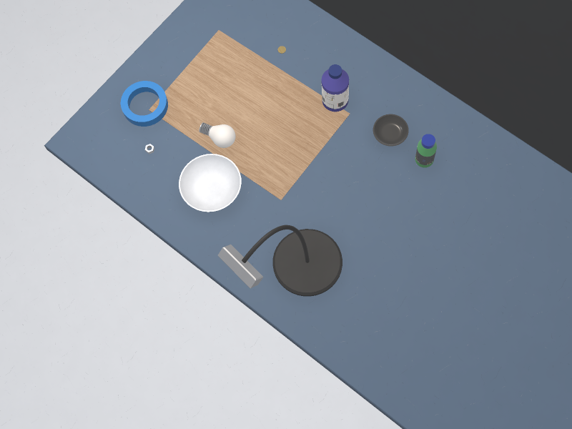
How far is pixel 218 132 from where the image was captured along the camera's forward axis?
6.992 ft

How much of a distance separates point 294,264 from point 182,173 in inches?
13.21

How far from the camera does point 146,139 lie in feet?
7.201

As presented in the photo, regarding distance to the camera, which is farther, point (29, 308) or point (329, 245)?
point (29, 308)

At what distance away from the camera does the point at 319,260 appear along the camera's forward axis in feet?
6.717

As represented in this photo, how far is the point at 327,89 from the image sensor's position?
2.104 m

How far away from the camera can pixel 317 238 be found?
81.33 inches

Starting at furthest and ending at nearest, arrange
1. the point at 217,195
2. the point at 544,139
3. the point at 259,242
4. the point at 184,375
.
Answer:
the point at 184,375, the point at 544,139, the point at 217,195, the point at 259,242

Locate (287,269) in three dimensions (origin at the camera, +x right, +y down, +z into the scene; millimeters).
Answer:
(2, 121, 2044)

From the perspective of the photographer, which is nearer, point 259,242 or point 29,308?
point 259,242

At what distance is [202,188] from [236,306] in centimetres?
74.2

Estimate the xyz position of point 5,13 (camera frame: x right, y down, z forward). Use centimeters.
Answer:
(-97.3, -69.8, 321.3)

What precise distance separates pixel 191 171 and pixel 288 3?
509 millimetres

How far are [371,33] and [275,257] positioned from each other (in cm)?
86.4

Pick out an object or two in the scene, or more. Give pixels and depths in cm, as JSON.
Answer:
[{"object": "bottle", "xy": [426, 151], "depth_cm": 205.9}]

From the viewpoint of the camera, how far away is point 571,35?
2009 mm

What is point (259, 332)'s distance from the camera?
9.075 feet

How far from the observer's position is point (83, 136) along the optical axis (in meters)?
2.206
